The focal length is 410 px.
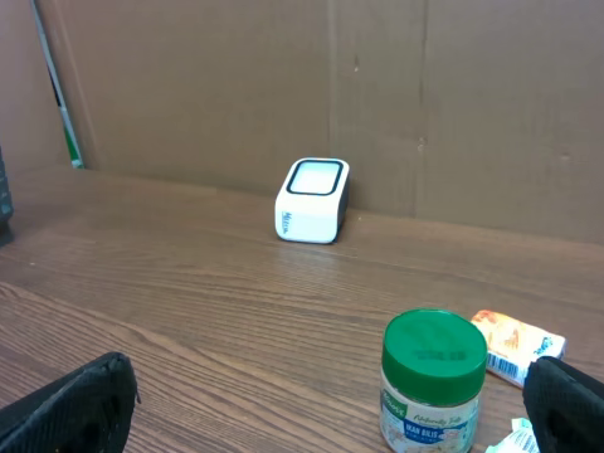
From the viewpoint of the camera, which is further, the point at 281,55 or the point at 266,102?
the point at 266,102

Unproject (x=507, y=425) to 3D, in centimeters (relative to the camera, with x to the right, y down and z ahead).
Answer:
(15.0, 14.6, 28.6)

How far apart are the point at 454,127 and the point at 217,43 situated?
0.419 meters

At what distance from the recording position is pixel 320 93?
63.5 centimetres

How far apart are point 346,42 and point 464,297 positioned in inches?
15.44

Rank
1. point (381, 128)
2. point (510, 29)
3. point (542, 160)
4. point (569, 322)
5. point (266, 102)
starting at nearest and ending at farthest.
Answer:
point (569, 322) → point (510, 29) → point (542, 160) → point (381, 128) → point (266, 102)

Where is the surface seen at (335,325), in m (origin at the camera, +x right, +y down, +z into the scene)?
(0.034, 0.098, 0.405)

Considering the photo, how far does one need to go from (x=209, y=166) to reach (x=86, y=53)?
0.356 metres

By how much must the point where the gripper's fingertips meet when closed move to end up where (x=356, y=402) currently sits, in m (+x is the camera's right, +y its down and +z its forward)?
(0.036, 0.103, 0.223)

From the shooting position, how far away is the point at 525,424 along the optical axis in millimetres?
266

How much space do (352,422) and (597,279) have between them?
1.125 ft

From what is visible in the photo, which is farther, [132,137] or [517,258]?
[132,137]

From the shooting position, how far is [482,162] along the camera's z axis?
0.551m

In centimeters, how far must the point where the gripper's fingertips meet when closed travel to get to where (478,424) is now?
25.5

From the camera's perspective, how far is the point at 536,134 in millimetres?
504

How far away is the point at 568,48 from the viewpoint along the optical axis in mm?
456

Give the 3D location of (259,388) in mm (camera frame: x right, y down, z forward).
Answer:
(-34, 133, 338)

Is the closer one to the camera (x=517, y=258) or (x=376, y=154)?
(x=517, y=258)

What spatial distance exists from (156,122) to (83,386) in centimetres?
83.1

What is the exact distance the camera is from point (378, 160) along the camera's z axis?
628 mm

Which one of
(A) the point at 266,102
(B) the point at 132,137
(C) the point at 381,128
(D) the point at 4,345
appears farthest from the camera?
(B) the point at 132,137

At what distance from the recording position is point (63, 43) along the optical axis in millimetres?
885

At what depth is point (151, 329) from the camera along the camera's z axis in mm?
421

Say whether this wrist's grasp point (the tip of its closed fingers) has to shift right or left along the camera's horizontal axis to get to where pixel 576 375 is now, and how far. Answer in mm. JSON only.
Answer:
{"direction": "right", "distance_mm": 46}

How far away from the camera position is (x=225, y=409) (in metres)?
0.321

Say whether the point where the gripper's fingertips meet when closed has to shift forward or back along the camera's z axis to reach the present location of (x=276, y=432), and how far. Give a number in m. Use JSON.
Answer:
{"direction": "forward", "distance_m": 0.205}

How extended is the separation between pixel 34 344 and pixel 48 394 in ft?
1.339
